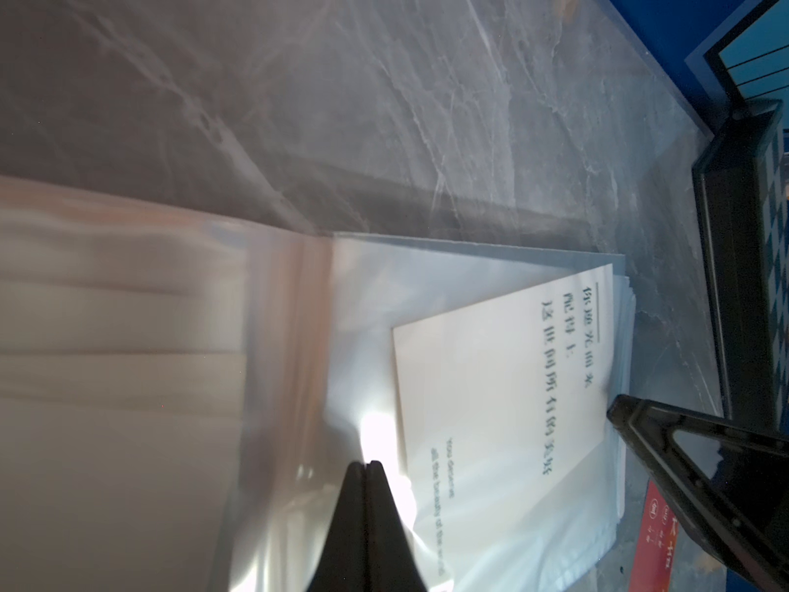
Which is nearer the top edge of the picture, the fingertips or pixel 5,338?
Pixel 5,338.
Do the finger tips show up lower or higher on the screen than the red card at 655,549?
Higher.
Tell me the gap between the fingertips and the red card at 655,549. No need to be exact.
13 in.
